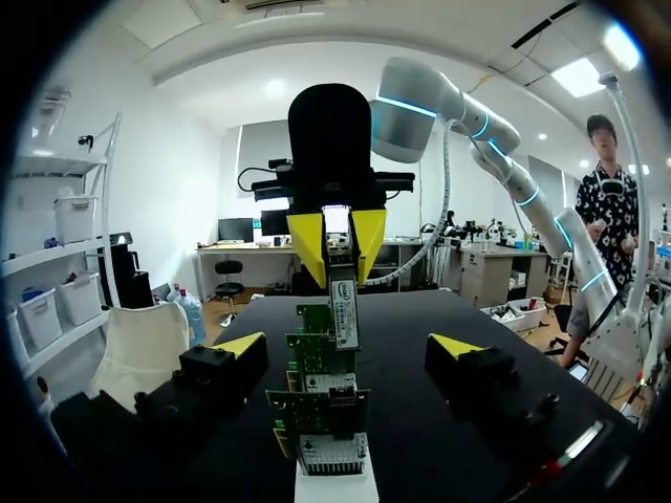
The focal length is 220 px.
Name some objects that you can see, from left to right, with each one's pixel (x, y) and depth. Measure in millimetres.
1. plastic water bottle: [193, 308], 1516 mm
2. black stool: [229, 290], 1904 mm
3. computer monitor: [237, 228], 2904 mm
4. computer monitor: [275, 222], 2667 mm
5. green circuit board: [343, 413], 114 mm
6. grey cabinet: [485, 274], 1682 mm
7. white storage bin: [514, 324], 1468 mm

